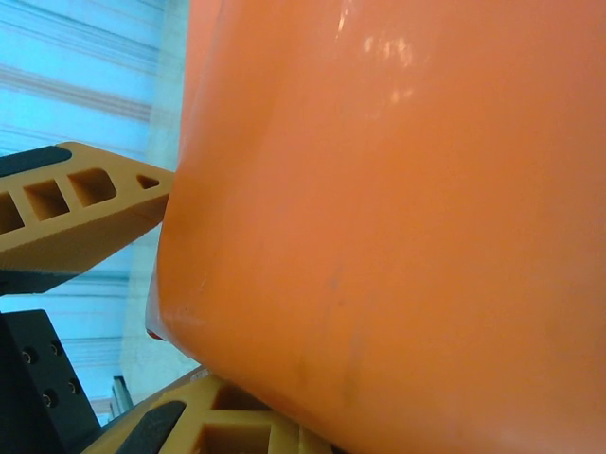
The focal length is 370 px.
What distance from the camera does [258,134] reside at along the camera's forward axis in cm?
7.1

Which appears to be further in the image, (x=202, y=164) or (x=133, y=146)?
(x=133, y=146)

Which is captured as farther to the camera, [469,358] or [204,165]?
[204,165]

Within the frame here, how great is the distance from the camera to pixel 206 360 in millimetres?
76

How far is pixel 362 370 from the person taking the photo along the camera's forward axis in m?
0.048

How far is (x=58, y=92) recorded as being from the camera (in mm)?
593

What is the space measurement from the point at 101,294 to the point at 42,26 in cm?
43.9

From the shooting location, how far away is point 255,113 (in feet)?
0.236

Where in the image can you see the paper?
(407,237)

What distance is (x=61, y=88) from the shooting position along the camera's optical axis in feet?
1.951

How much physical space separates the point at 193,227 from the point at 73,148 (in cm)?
5.2

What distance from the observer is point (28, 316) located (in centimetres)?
13.2

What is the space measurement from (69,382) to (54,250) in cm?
5.9

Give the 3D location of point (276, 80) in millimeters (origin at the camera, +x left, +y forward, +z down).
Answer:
(5, 69, -27)

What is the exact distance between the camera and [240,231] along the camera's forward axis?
0.071 meters

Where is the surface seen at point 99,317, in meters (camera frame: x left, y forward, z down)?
(0.348, 0.641, 0.160)

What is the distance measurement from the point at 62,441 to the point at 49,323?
0.142ft

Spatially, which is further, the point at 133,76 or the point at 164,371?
the point at 133,76
